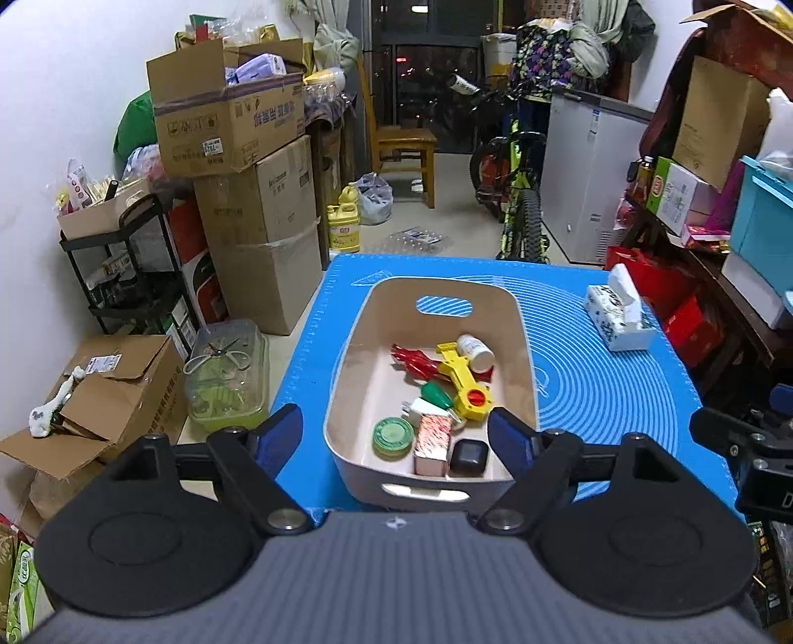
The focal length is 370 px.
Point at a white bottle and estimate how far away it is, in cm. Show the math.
Pixel: (476, 347)
Edge pixels: (458, 337), (490, 369)
Size in pixels = √((490 − 458)² + (369 − 337)²) = 45 px
Real size ≈ 6.7 cm
Depth = focal length × real size ÷ size in pixels = 370 × 6.7 ÷ 45 = 55.1 cm
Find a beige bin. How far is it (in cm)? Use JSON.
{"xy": [516, 327], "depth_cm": 47.2}
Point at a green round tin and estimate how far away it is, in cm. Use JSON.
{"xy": [393, 436], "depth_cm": 43.3}
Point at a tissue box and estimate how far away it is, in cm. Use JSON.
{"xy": [620, 317], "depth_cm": 55.9}
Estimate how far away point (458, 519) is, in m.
0.059
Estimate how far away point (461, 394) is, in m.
0.466
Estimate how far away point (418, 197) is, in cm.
232.3
